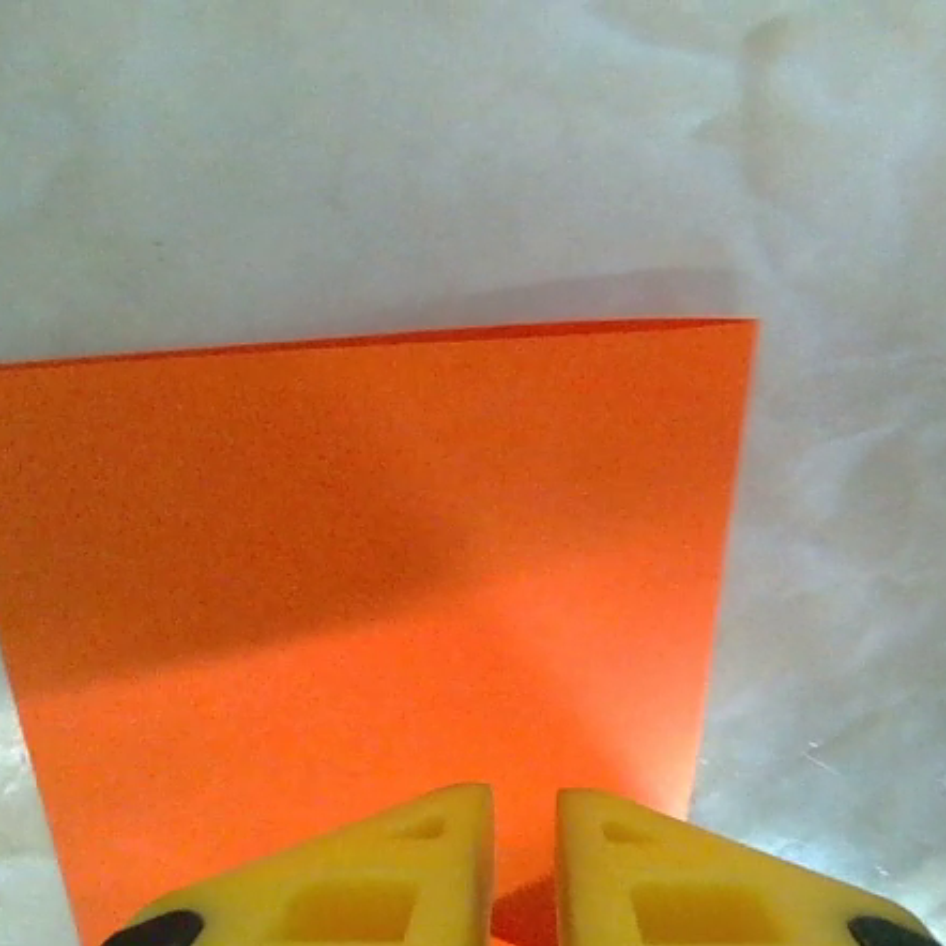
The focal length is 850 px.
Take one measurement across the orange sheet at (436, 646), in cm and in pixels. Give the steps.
Physical size ≈ 10.2 cm
Edge pixels: (7, 669), (710, 632)
Size in the image = √((710 − 7)² + (669 − 632)²) = 704 px
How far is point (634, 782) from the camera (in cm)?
14.8
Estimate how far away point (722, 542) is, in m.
0.14
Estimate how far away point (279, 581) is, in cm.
10.6
